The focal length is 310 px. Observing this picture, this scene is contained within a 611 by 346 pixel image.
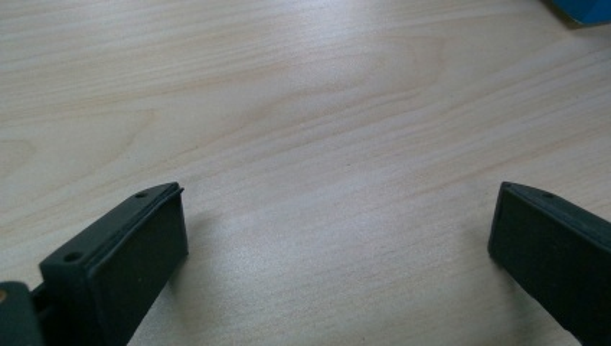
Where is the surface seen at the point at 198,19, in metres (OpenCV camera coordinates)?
(-0.051, -0.072, 0.146)

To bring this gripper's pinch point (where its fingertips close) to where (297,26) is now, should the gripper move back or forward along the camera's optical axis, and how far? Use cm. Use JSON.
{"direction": "forward", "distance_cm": 3.0}

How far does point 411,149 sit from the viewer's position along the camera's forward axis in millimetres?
114

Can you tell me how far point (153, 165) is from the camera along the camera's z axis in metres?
0.112

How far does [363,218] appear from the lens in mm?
103

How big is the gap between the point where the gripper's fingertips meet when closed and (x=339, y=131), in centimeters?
2.3

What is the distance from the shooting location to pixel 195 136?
0.384 feet

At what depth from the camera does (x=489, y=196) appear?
0.345 feet

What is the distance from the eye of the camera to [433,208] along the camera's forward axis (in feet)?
0.340

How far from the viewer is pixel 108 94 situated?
0.126 meters

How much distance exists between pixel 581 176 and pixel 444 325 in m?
0.074

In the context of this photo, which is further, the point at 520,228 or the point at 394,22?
the point at 394,22

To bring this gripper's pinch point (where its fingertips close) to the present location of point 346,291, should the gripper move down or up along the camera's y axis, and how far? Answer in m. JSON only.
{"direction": "down", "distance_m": 0.028}

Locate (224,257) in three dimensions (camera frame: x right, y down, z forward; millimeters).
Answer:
(-25, 26, 97)

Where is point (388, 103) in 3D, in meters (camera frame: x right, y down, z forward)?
(0.033, -0.028, 0.123)

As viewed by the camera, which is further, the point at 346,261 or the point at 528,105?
the point at 528,105

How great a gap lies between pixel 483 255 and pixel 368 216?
0.037 meters

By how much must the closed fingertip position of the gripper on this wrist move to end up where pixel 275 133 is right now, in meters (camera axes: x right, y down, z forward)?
(-0.021, -0.022, 0.004)

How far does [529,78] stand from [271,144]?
0.111 metres

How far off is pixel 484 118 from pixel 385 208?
0.056 metres

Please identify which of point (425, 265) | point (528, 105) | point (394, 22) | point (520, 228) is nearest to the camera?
point (520, 228)

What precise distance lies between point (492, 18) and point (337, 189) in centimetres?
11.6

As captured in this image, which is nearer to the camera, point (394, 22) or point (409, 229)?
point (409, 229)

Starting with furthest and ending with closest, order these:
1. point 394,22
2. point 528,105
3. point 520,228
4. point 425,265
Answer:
point 394,22
point 528,105
point 425,265
point 520,228

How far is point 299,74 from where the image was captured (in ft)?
0.428

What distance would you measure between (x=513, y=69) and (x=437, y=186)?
6.9 cm

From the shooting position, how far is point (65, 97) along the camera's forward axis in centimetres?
12.5
